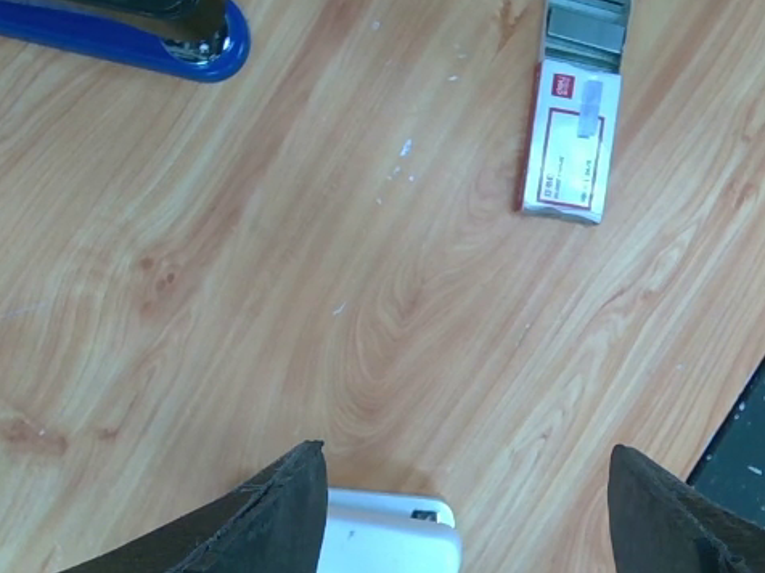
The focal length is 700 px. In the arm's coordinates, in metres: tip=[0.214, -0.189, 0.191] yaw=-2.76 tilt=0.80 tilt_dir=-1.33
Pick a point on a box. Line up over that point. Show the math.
Box: at (576, 142)
Where the gripper would land: (407, 372)
Gap right in the image ≈ 0.075 m
Gap up in the image ≈ 0.108 m
Image right, in the arm's axes = (cos(yaw), sin(yaw)) = (cos(-2.76), sin(-2.76)) = (-0.928, -0.372)
Image up, in the arm's axes = (-sin(yaw), cos(yaw)) = (0.372, -0.928)
Move = gap right × image right + gap up × image up = 0.075 × (-0.928, -0.372) + 0.108 × (0.372, -0.928) = (-0.029, -0.128) m
New position = tip + move = (0.214, -0.189) + (-0.029, -0.128) = (0.185, -0.317) m
Length of the move = √((-0.029)² + (-0.128)²) = 0.131 m
Lined up to begin with (within 0.02 m)? 0.131 ≥ 0.02, so no
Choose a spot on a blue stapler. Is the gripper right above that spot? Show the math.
Blue stapler: at (167, 29)
Where the gripper would land: (407, 372)
Gap right in the image ≈ -0.092 m
Gap up in the image ≈ 0.130 m
Image right, in the arm's axes = (cos(yaw), sin(yaw)) = (cos(-2.76), sin(-2.76)) = (-0.928, -0.372)
Image up, in the arm's axes = (-sin(yaw), cos(yaw)) = (0.372, -0.928)
Move = gap right × image right + gap up × image up = -0.092 × (-0.928, -0.372) + 0.130 × (0.372, -0.928) = (0.134, -0.086) m
New position = tip + move = (0.214, -0.189) + (0.134, -0.086) = (0.348, -0.275) m
Length of the move = √(0.134² + (-0.086)²) = 0.159 m
Lined up (within 0.02 m)? 0.159 ≥ 0.02, so no
